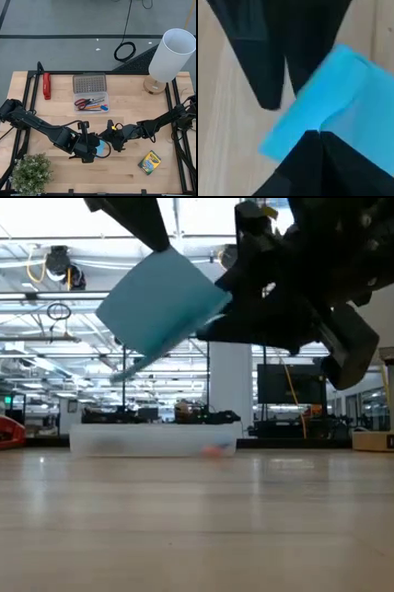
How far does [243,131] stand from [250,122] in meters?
0.011

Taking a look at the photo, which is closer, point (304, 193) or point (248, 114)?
point (304, 193)

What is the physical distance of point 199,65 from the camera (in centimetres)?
31.1

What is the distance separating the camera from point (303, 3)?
0.533ft

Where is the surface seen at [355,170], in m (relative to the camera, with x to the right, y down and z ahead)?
(0.014, 0.017, 0.076)

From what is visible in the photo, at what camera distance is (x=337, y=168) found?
7.9 cm

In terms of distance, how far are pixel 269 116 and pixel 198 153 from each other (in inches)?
2.96

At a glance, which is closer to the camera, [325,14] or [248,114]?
[325,14]

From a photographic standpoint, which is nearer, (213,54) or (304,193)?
(304,193)

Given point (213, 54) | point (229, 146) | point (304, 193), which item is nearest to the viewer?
point (304, 193)

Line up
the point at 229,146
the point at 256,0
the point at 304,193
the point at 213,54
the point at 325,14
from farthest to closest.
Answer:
the point at 213,54 > the point at 229,146 > the point at 325,14 > the point at 256,0 > the point at 304,193

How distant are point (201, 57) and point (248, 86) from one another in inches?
2.34

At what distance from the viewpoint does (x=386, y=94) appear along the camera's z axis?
0.473ft

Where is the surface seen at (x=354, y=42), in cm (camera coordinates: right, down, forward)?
(5.1, -4.8, 28.0)

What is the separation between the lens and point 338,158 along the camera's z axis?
84mm

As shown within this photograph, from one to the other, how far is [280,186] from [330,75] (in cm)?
8.2

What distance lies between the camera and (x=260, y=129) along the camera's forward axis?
284mm

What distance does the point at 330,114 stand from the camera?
0.462 feet

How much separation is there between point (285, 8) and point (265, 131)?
0.537 ft

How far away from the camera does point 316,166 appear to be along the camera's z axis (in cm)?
7.9

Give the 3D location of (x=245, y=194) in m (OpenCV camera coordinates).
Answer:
(-0.044, 0.083, 0.277)

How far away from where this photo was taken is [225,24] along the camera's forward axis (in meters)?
0.146

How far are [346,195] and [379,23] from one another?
0.763 feet
